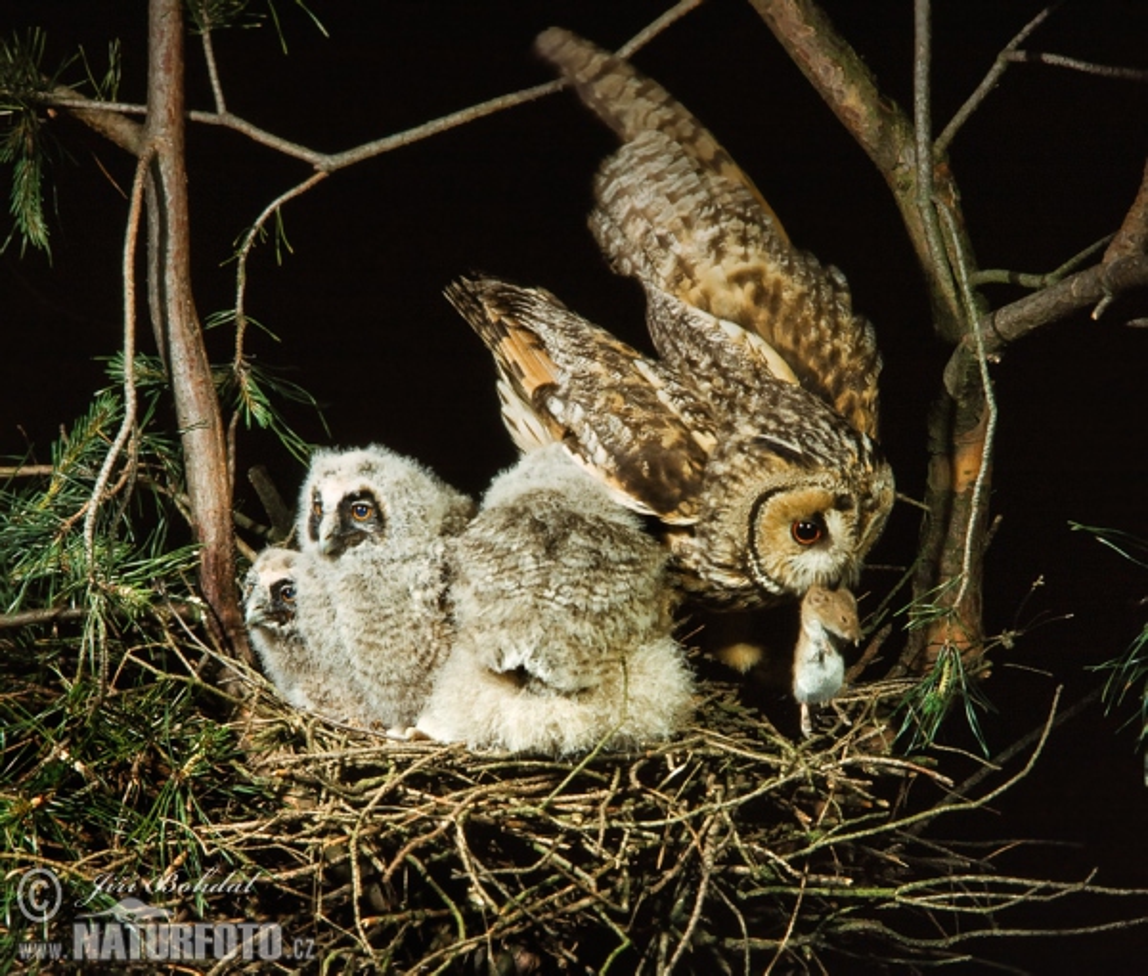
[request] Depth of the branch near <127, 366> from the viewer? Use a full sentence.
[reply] The distance between the camera and the branch near <127, 366> comes out to 1.03 m.
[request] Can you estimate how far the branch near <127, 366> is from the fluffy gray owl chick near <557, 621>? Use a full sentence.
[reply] Measured in 3D, the distance from the fluffy gray owl chick near <557, 621> to the branch near <127, 366> is 0.29 m.
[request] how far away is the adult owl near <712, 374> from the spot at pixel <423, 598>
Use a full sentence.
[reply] In the real scene, the spot at pixel <423, 598> and the adult owl near <712, 374> are separated by 0.26 m, point to point.
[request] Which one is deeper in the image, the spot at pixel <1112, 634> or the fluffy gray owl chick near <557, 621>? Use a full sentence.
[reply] Of the fluffy gray owl chick near <557, 621> and the spot at pixel <1112, 634>, the one with the larger depth is the spot at pixel <1112, 634>.
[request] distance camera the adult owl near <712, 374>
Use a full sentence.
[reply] Relative to the camera, the adult owl near <712, 374> sits at a depth of 1.21 m.
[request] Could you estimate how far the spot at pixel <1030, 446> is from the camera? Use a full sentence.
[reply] The range from the camera to the spot at pixel <1030, 446> is 1.36 m.
